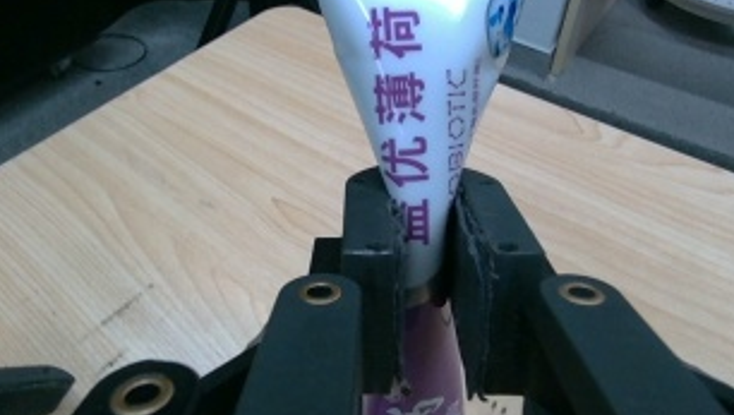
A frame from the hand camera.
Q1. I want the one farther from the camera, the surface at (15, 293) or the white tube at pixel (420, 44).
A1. Looks like the surface at (15, 293).

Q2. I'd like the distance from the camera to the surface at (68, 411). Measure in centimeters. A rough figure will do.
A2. Depth: 23 centimeters.

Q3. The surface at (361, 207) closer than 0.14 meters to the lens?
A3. Yes.

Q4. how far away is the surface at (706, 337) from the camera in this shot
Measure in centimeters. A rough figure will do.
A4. The depth is 25 centimeters.

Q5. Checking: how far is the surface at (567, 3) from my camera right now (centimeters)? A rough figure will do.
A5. About 123 centimeters from the camera.

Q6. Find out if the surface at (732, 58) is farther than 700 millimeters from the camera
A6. Yes.

